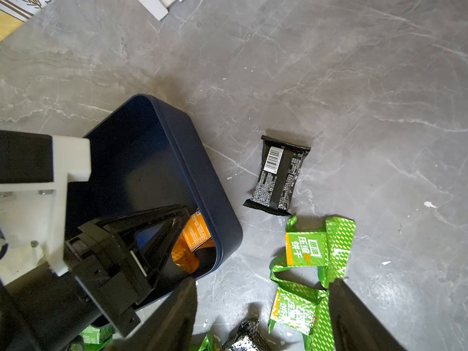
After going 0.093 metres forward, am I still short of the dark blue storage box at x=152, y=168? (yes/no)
Yes
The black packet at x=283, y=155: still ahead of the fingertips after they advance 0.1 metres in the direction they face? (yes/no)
Yes
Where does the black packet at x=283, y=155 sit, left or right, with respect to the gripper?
right
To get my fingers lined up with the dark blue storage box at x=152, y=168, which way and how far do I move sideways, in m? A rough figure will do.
left: 0.14
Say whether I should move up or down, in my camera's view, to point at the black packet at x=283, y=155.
up
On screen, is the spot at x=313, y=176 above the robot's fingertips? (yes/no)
Yes
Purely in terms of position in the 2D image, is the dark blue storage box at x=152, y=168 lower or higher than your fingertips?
Higher
